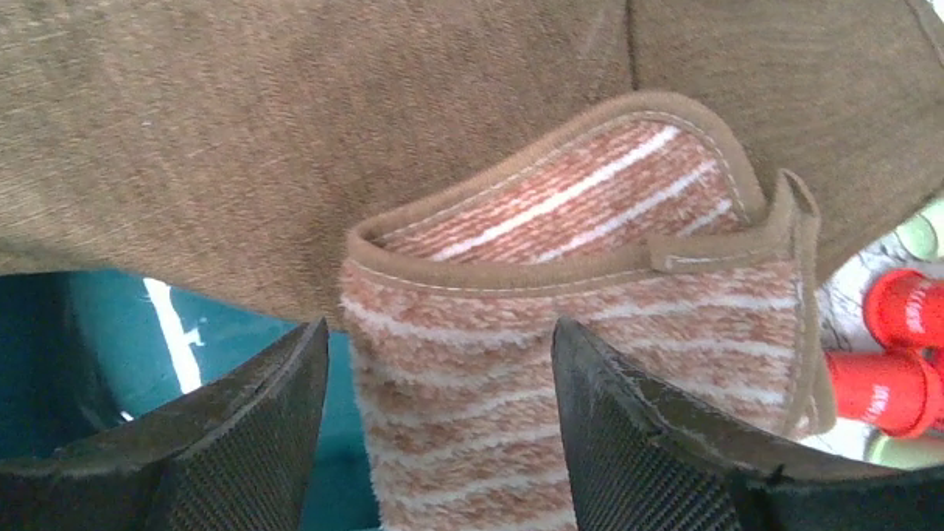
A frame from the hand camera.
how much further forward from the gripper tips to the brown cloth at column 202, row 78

2.2 in.

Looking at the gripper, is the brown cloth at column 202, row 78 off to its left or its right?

Left.

